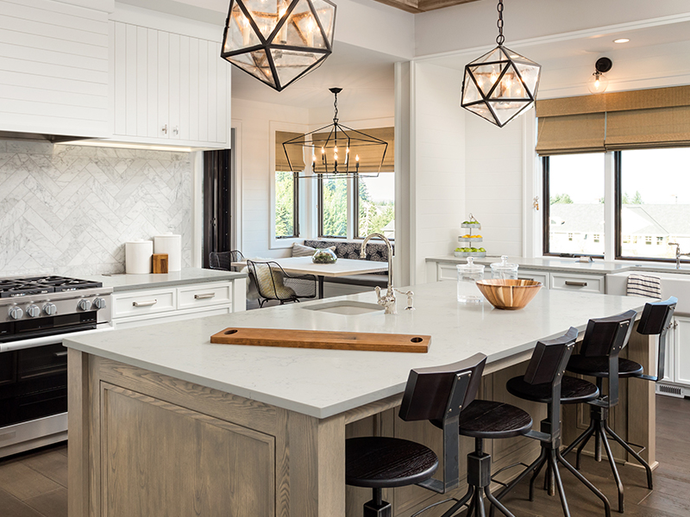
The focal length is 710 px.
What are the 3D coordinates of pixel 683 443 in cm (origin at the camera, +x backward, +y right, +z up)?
(-421, 192, -106)

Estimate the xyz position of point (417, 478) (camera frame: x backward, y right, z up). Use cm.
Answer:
(-210, 21, -64)

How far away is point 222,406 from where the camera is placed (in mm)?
2034

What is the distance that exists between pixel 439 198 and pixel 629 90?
5.72 ft

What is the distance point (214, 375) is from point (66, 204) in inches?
115

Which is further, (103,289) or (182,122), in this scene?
(182,122)

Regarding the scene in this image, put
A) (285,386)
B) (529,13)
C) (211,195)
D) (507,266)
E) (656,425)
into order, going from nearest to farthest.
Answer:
(285,386)
(507,266)
(656,425)
(529,13)
(211,195)

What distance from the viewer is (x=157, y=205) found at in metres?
5.04

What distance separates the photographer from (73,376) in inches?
101

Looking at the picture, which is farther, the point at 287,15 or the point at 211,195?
the point at 211,195

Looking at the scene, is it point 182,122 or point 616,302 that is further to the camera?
point 182,122

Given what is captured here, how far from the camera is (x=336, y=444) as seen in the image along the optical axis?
5.98 ft

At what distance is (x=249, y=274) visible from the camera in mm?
7402

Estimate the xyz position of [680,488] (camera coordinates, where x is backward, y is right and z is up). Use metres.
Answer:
(-3.53, 1.59, -1.10)

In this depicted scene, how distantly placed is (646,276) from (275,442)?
3796mm

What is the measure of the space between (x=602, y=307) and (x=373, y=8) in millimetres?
3219

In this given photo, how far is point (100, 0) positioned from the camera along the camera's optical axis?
13.2ft

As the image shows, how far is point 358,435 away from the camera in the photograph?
107 inches

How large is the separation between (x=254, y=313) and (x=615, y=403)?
1.65 m

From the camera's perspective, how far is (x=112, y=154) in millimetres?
4742

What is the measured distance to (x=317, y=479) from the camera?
5.76 feet

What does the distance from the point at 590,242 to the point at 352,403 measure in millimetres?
4988

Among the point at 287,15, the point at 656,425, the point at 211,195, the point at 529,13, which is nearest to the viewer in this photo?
the point at 287,15
